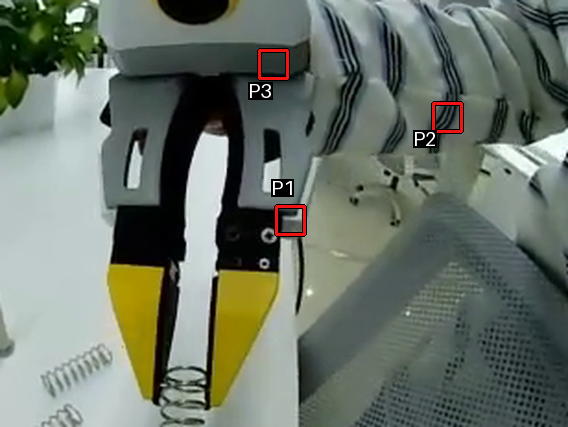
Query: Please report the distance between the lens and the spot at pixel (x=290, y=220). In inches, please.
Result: 5.5
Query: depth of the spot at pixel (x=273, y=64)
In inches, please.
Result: 5.9
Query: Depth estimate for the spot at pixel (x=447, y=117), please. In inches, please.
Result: 10.1
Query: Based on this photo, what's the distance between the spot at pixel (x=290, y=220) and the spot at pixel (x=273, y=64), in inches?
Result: 2.5
